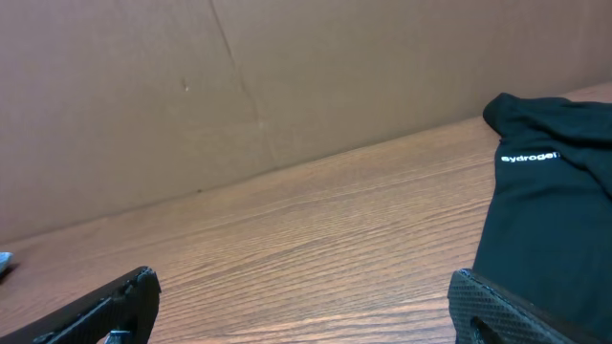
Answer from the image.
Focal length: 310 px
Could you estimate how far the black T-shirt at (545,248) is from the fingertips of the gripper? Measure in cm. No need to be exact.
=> 30 cm
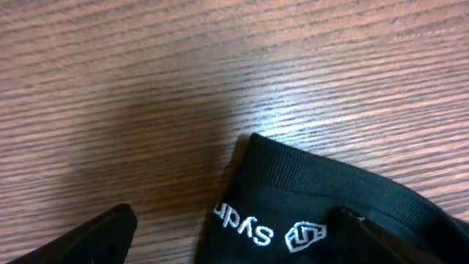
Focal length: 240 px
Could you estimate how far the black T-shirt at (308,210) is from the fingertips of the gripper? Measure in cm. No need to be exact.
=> 3 cm
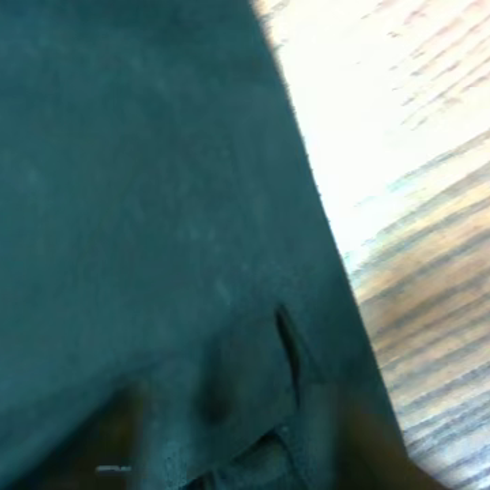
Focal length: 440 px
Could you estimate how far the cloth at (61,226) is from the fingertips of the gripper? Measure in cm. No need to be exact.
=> 10 cm
